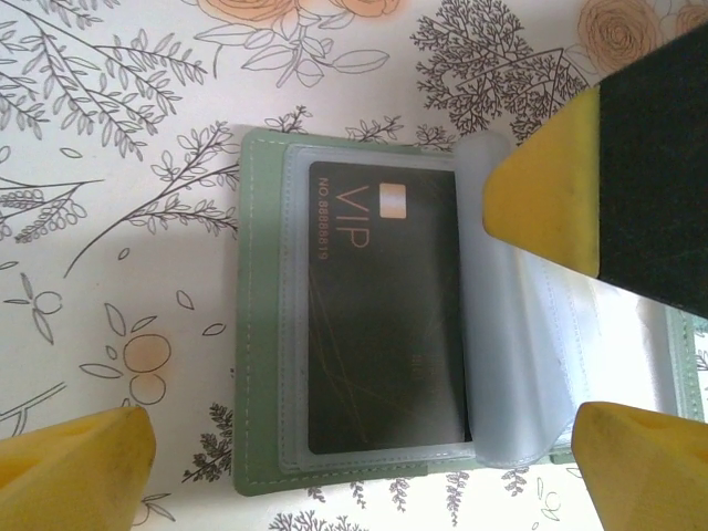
The horizontal and vertical correction to target the sage-green card holder at x=261, y=332 is 3.0 cm left and 0.0 cm up.
The approach-axis offset between the TCP and the sage-green card holder at x=261, y=332 is 3.4 cm.
